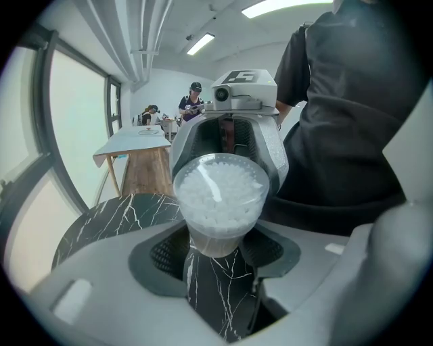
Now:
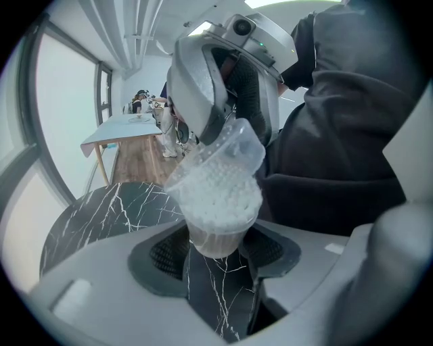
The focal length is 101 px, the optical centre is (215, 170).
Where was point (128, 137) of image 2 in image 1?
[139, 149]
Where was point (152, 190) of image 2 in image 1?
[163, 201]
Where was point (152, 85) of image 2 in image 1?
[159, 98]
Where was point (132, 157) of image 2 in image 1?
[142, 166]
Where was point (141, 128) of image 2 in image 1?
[151, 141]
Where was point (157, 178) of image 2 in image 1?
[166, 188]
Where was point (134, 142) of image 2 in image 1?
[143, 153]
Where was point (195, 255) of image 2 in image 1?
[202, 261]
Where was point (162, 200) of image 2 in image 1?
[172, 210]
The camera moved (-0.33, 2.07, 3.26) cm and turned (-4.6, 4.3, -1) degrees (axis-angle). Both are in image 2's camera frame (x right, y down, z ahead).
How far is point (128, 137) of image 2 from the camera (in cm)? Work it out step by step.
In image 1: (139, 149)
Lens distortion: too large to triangulate
Estimated depth ≈ 73.1 cm
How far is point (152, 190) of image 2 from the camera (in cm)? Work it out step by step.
In image 1: (163, 201)
Lens distortion: too large to triangulate
Estimated depth ≈ 42.0 cm
